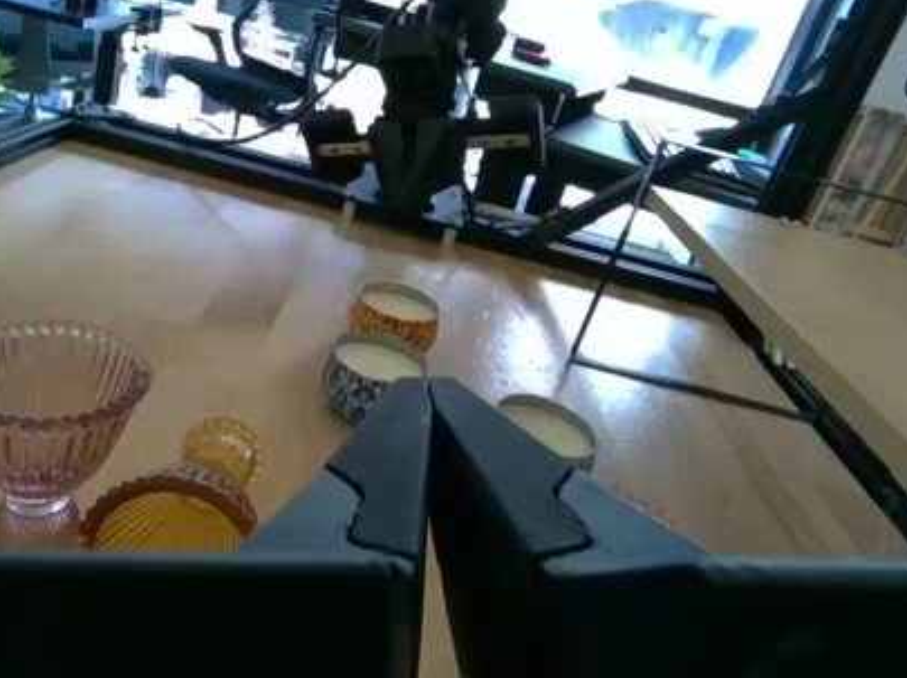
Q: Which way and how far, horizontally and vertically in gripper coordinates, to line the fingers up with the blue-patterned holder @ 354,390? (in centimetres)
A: left: 1.1 centimeters and down: 14.0 centimeters
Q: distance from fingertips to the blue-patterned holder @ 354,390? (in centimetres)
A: 29.9 centimeters
